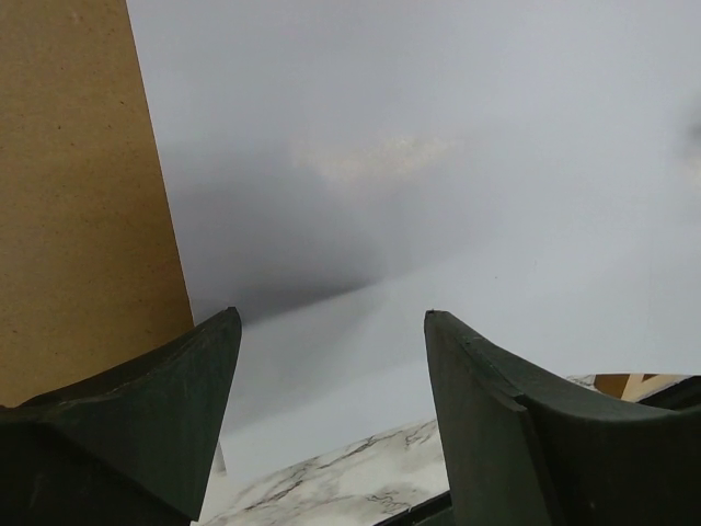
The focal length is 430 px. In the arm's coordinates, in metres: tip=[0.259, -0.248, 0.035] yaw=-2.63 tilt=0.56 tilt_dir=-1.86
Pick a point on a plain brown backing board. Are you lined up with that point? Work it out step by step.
Plain brown backing board: pixel (93, 293)
Where the gripper would land: (315, 295)
Gap right in the picture: about -0.072 m
Gap up in the picture: about 0.017 m
Picture right, in the arm's axes = (cos(yaw), sin(yaw)) = (cos(-2.63), sin(-2.63)) = (-0.872, -0.490)
Picture up, in the arm's axes = (-sin(yaw), cos(yaw)) = (0.490, -0.872)
Move = gap right * picture right + gap up * picture up = -0.072 * (-0.872, -0.490) + 0.017 * (0.490, -0.872) = (0.071, 0.020) m
Goal = tip + move = (0.259, -0.248) + (0.071, 0.020) = (0.330, -0.228) m
Length of the move = sqrt(0.071^2 + 0.020^2) = 0.074 m
Lined up (within 0.02 m)? 0.074 >= 0.02, so no
